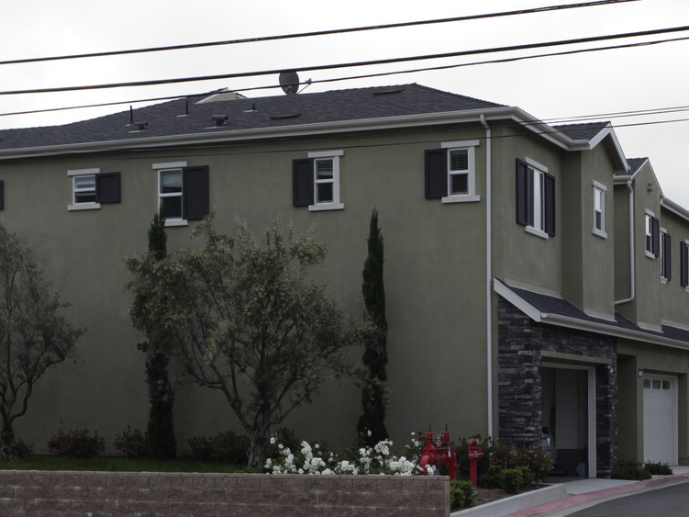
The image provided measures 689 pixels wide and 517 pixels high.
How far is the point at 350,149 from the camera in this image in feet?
91.3

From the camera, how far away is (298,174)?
28.4 meters

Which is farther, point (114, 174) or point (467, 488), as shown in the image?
point (114, 174)

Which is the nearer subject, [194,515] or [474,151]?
[194,515]

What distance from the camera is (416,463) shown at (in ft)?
76.2

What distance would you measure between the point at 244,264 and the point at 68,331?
582cm

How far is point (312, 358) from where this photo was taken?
25.1 meters

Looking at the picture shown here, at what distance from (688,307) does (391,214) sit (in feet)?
52.1

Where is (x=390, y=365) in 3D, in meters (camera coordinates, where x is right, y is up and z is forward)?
(1.04, -2.42, 26.98)

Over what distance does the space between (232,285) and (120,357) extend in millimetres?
6391

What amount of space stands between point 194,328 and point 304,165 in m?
4.90

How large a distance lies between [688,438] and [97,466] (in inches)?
697

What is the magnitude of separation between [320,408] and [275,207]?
4.86m

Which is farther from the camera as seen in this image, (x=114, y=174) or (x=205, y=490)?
(x=114, y=174)

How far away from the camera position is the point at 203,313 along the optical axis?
2566 cm

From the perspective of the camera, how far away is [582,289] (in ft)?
96.1

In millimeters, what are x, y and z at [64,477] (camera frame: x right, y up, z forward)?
(-4815, -3762, 20742)

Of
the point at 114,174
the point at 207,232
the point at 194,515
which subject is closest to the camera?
the point at 194,515

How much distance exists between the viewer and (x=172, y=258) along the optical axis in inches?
1056

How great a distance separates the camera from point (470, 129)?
2667cm

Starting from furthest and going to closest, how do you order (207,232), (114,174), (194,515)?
(114,174), (207,232), (194,515)

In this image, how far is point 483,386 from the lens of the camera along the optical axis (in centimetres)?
2595

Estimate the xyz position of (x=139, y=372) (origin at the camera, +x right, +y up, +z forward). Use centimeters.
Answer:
(-505, -281, 2977)
